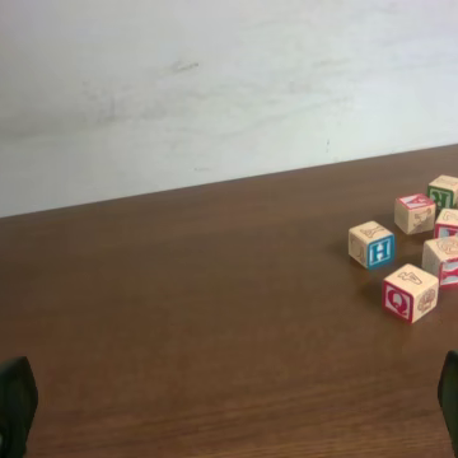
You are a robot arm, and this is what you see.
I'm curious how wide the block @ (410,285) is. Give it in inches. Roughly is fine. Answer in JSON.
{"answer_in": 2}
